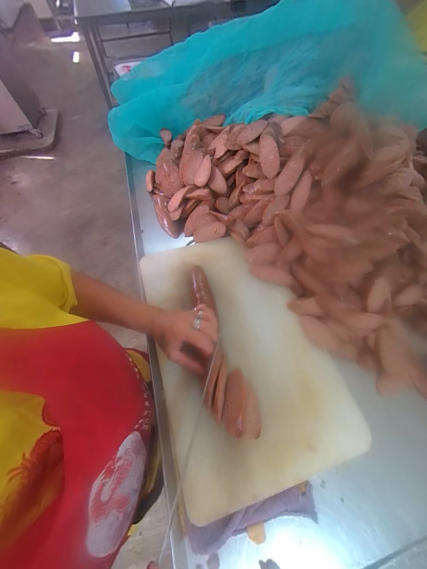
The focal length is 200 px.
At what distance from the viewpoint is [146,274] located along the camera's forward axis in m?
0.436

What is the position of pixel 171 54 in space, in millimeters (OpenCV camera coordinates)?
(-145, -774, 651)

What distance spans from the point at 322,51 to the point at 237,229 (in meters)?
0.445

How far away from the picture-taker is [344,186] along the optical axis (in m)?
0.400

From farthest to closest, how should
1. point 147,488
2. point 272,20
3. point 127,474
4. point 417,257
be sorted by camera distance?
point 272,20
point 417,257
point 147,488
point 127,474

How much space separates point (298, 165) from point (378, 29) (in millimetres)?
390

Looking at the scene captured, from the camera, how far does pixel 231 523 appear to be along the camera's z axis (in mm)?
289

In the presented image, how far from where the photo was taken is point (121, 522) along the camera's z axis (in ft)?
0.706

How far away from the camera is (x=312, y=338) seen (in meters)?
0.391

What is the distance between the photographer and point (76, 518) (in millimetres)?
164

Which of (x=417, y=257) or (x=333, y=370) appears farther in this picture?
(x=417, y=257)

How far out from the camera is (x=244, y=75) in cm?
53.8

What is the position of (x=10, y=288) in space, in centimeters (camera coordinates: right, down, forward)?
(-20.1, 0.3, 19.1)

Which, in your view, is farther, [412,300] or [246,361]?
[412,300]

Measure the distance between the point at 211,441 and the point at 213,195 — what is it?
0.499m

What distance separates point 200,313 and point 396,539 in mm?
419

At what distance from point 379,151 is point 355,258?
0.207 m

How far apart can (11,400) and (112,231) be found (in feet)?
5.533

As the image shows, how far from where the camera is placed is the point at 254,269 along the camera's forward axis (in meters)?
0.447

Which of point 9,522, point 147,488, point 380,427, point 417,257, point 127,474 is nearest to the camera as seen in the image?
point 9,522

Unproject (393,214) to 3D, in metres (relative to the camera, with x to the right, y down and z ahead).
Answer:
(0.321, -0.129, 0.379)

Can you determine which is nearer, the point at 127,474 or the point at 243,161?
the point at 127,474

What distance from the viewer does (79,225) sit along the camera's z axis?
159.6 centimetres
